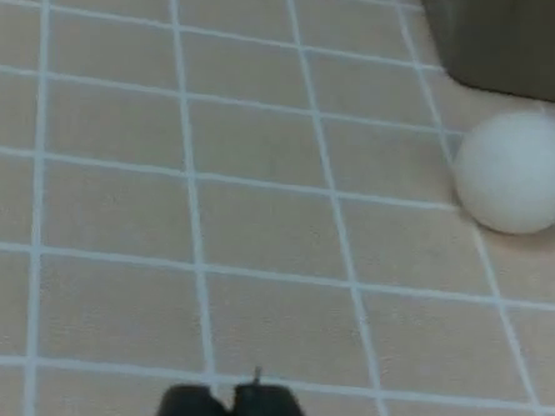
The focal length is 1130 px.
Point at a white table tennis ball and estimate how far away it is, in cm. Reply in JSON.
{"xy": [519, 160], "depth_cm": 34.9}
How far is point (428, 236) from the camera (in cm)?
36.2
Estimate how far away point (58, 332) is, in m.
0.295
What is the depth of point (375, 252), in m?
0.350
